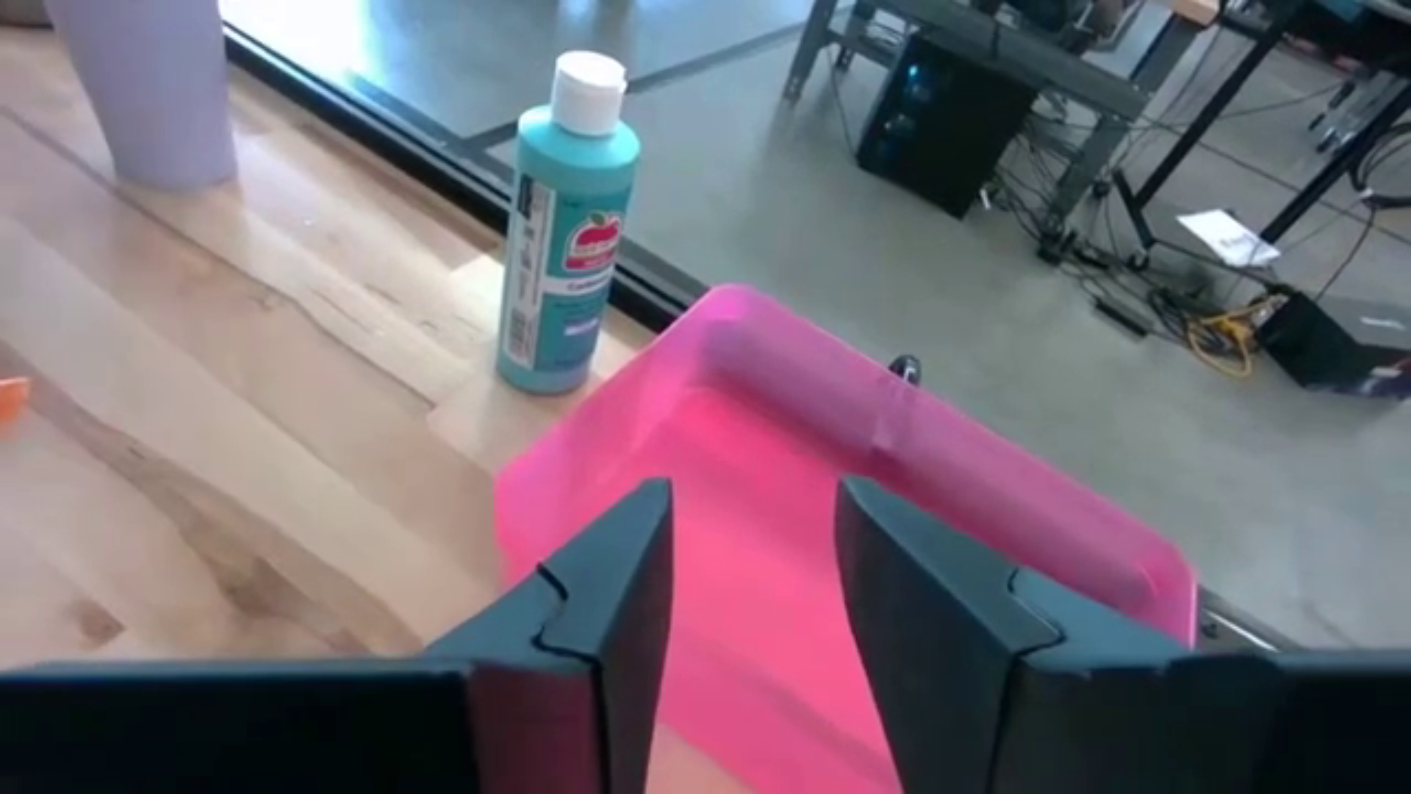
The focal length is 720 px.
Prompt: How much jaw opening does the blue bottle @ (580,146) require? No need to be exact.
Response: 5 cm

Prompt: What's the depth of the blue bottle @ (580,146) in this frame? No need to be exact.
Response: 28 cm

